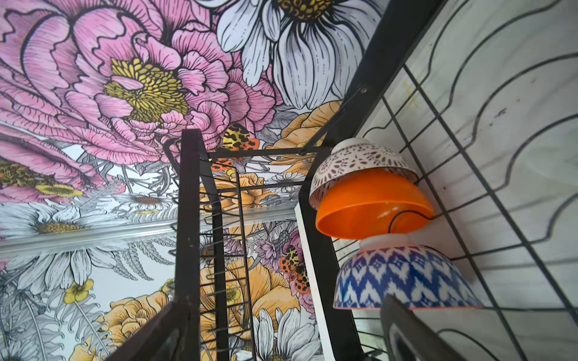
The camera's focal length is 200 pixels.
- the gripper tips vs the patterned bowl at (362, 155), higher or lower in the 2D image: lower
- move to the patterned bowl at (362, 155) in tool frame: right 0.077 m, up 0.030 m and forward 0.122 m
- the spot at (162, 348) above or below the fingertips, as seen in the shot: below
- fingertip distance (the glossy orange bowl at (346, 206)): 0.111 m
